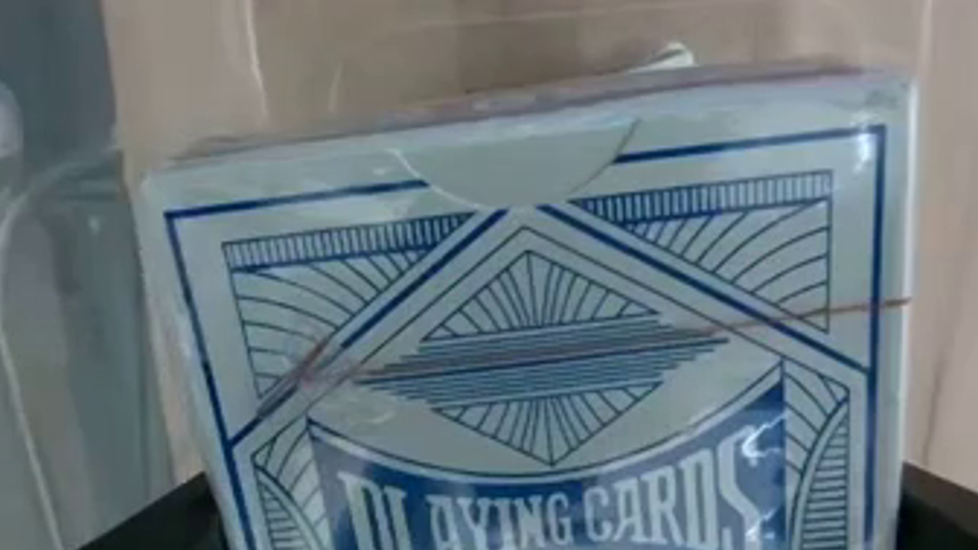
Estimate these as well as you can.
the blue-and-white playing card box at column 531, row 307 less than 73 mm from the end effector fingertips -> Yes.
